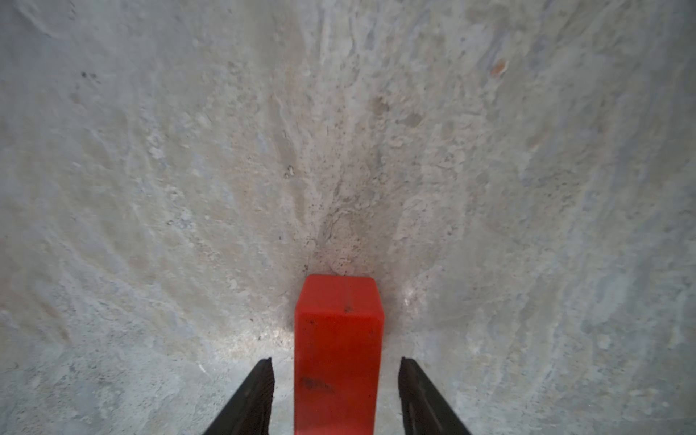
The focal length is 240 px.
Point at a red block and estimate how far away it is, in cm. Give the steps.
Location: (339, 313)
Opposite edges: (295, 354), (380, 355)
Apparent size = sqrt((380 - 295)^2 + (355 - 354)^2) = 85 px
Real size: about 2.8 cm
Distance from the camera = focal length * real size / apparent size = 240 * 2.8 / 85 = 7.9 cm
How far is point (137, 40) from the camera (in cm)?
9.1
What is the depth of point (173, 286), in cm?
11.2
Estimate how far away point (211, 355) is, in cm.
11.9
